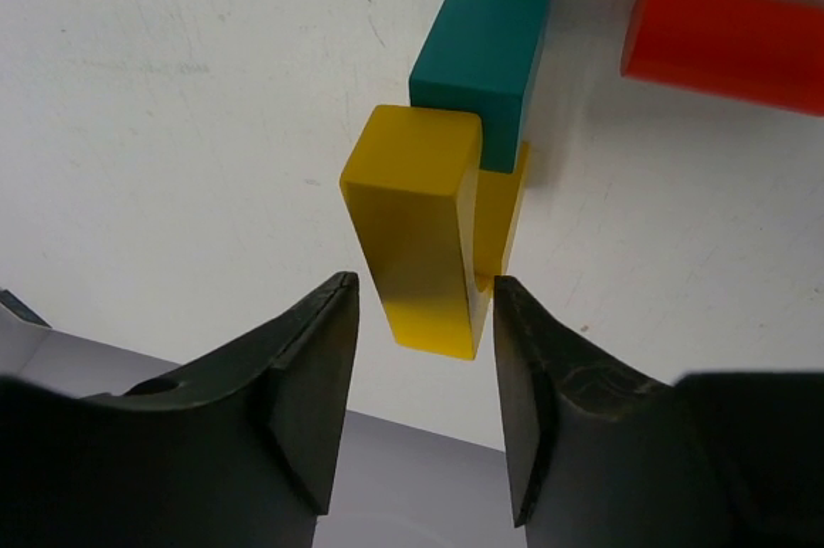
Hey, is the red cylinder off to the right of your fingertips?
Yes
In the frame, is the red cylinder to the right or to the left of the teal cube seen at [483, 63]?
right
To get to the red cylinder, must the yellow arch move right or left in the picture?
right
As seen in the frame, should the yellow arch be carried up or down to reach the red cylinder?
up
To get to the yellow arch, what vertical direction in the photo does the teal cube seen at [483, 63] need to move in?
down
